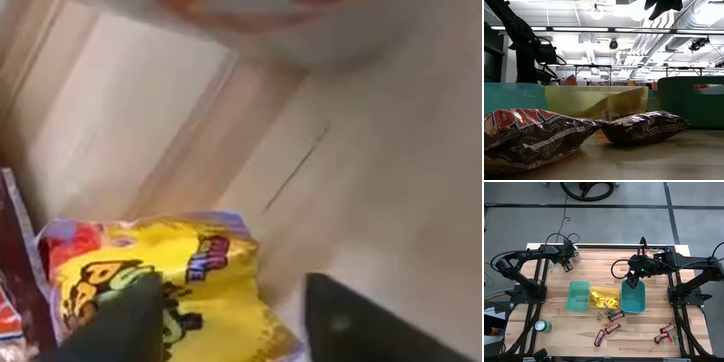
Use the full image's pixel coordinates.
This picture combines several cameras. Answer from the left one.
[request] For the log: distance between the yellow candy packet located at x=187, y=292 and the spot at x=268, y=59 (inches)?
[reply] 2.1 inches.
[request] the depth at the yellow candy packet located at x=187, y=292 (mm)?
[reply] 103 millimeters.
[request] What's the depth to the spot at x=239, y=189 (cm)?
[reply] 12.6 centimeters.
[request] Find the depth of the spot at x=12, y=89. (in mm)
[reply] 139 millimeters.
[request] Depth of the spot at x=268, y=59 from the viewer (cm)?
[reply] 11.5 centimeters.
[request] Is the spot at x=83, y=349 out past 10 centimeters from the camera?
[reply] No.
